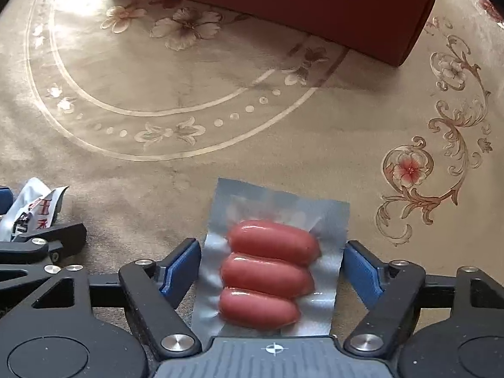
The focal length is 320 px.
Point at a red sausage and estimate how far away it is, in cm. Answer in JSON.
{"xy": [257, 237], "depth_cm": 13.3}
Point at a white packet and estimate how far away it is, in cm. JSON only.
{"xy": [237, 201], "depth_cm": 14.0}
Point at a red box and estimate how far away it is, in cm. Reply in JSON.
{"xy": [368, 10], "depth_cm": 17.2}
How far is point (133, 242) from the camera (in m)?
0.156
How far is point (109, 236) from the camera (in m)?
0.156
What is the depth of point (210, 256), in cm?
13.5
